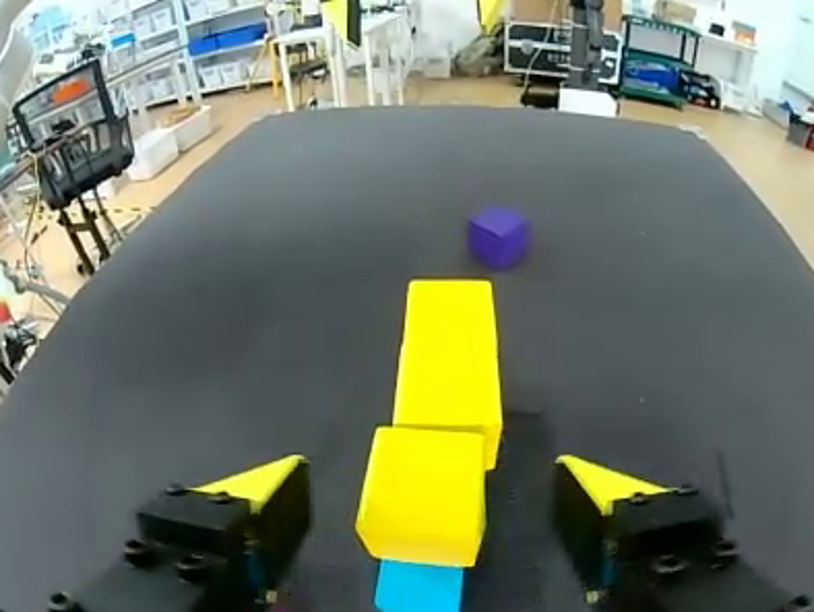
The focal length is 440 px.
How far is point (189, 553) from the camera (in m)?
0.06
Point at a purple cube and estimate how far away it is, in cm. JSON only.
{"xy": [496, 230], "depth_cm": 29.1}
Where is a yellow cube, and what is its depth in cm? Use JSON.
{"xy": [422, 499], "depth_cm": 9.9}
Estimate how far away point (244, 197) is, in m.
0.40
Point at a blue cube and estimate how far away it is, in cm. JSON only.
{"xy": [414, 590], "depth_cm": 13.0}
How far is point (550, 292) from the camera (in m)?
0.28
